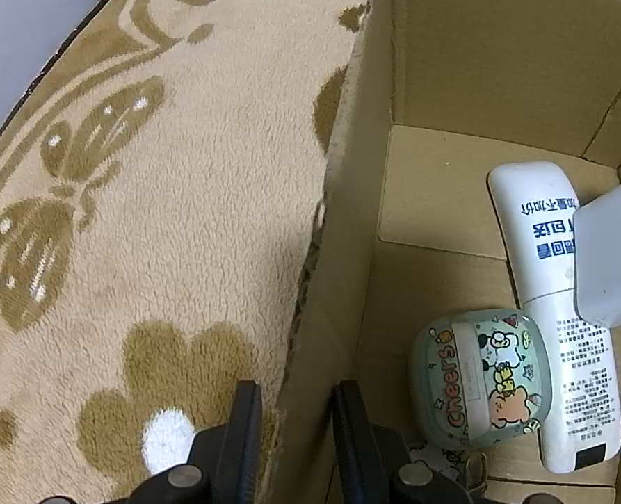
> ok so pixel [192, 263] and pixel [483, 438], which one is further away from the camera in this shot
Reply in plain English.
Probably pixel [192, 263].
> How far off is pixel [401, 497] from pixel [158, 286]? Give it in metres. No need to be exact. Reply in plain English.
It comes to 0.17 m.
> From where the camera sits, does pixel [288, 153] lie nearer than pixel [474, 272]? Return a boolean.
false
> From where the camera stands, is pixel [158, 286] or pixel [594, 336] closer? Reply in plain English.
It looks like pixel [594, 336] is nearer.
